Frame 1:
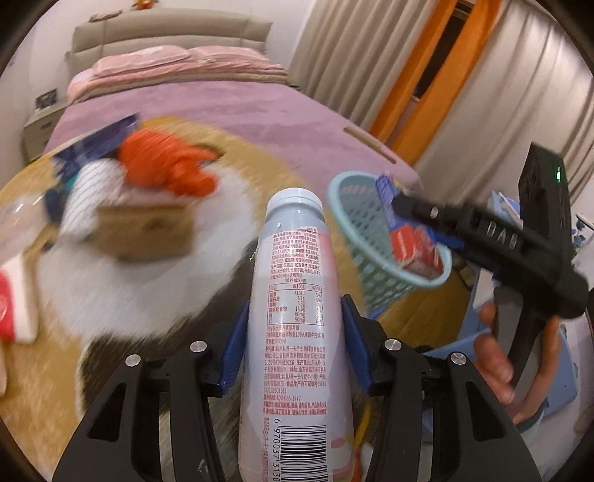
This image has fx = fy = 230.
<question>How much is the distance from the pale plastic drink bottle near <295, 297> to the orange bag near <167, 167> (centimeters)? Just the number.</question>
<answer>18.1</answer>
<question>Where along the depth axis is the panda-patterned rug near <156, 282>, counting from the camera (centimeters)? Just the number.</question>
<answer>16.2</answer>
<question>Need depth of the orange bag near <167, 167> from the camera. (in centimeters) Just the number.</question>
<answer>18.5</answer>
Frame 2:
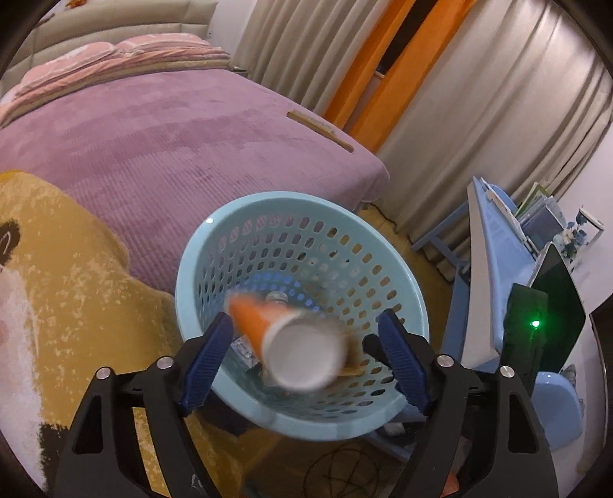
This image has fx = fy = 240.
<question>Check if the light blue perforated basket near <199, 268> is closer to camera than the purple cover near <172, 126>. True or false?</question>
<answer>True</answer>
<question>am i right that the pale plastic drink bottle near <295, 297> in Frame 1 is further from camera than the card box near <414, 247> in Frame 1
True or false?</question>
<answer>False</answer>
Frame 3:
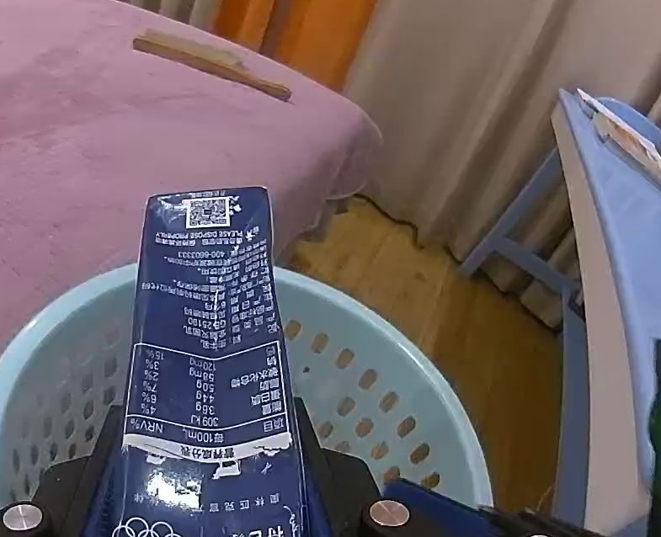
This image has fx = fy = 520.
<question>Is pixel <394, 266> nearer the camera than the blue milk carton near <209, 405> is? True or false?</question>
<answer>False</answer>
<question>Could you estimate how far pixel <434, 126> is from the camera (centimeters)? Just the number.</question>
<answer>167.3</answer>
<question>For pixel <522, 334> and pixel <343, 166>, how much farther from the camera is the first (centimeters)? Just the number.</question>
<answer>56.4</answer>
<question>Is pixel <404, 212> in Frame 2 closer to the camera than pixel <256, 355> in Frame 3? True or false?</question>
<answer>False</answer>
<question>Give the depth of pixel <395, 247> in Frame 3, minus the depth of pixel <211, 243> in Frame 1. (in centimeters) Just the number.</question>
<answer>157.5</answer>
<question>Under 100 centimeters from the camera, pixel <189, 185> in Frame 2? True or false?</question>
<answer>True</answer>
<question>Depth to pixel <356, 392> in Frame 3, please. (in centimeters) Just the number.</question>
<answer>35.2</answer>
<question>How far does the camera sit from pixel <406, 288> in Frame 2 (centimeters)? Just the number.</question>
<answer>28.3</answer>
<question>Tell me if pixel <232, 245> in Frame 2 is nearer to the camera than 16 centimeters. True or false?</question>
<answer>False</answer>
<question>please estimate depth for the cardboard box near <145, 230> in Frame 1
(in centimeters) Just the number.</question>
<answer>14.7</answer>
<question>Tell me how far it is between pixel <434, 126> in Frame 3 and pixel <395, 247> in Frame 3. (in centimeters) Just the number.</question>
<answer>42.9</answer>
